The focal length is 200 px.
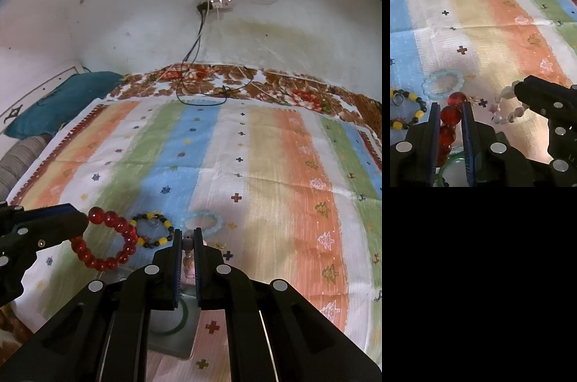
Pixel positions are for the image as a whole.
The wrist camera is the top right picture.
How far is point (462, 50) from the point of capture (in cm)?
39.0

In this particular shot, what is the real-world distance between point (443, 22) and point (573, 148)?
1.258 feet

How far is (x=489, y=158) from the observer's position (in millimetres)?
80

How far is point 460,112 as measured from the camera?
4.84 inches

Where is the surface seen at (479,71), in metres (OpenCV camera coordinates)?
(-0.006, -0.042, 0.380)

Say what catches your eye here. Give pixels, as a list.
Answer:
- green bangle (447,175)
- pale bead bracelet (505,111)

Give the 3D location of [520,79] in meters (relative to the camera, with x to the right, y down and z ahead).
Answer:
(0.076, -0.027, 0.403)

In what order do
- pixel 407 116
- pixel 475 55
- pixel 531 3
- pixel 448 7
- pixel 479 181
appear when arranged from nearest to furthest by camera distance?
pixel 479 181 → pixel 407 116 → pixel 475 55 → pixel 448 7 → pixel 531 3

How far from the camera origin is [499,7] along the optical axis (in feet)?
1.638

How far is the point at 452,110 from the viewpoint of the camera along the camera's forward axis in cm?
12.2

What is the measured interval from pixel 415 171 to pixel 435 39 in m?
0.348

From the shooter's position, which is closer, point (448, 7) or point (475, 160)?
point (475, 160)

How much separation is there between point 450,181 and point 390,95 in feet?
0.539

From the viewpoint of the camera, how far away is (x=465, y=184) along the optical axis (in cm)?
27.5

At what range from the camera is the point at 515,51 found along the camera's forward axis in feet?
1.426

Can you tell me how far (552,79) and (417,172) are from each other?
40.7 centimetres

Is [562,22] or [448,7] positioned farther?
[562,22]

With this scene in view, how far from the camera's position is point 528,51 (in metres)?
0.450
